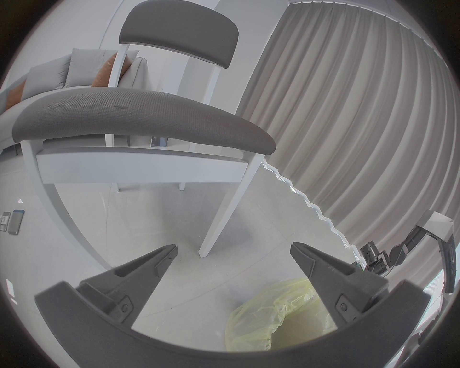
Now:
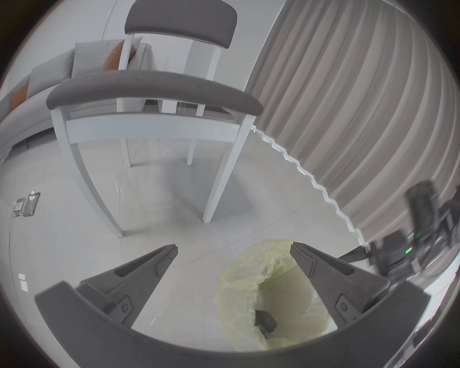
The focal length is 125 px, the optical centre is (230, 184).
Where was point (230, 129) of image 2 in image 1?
[236, 168]
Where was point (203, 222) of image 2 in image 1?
[199, 256]
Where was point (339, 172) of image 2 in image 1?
[332, 190]
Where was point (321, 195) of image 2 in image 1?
[315, 213]
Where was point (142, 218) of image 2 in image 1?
[132, 253]
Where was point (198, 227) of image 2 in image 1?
[194, 262]
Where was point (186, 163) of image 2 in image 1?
[178, 188]
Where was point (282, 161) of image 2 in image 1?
[274, 181]
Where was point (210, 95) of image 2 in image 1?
[218, 133]
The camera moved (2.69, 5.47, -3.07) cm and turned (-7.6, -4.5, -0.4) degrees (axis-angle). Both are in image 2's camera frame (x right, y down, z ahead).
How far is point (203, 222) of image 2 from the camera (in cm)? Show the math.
Same point in image 1: (199, 256)
Lens distortion: too large to triangulate
Depth by eye: about 48.9 cm
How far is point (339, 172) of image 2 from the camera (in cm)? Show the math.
Same point in image 1: (332, 190)
Lens distortion: too large to triangulate
Depth by eye: about 95.7 cm
